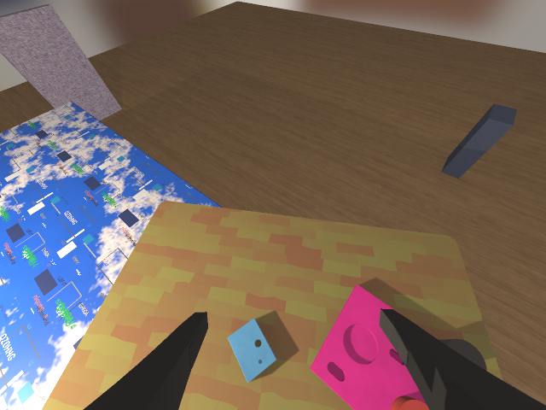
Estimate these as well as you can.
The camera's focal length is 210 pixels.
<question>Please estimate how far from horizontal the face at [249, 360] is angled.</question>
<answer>About 0°.</answer>
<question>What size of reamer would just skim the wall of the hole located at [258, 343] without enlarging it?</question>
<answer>About 1 cm.</answer>
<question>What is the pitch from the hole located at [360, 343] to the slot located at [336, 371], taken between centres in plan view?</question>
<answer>About 5 cm.</answer>
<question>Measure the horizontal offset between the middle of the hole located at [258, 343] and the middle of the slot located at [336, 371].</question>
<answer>About 11 cm.</answer>
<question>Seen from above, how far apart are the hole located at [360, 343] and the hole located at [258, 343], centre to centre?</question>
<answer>About 14 cm.</answer>
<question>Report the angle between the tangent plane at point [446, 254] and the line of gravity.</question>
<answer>About 90°.</answer>
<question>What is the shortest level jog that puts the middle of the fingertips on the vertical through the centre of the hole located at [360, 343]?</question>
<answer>About 10 cm.</answer>
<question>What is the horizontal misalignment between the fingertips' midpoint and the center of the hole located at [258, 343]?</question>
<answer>About 4 cm.</answer>
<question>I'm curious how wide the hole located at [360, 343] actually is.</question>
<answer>About 5 cm.</answer>
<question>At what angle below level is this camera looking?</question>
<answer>About 56°.</answer>
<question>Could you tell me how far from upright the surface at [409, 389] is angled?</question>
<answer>About 90°.</answer>
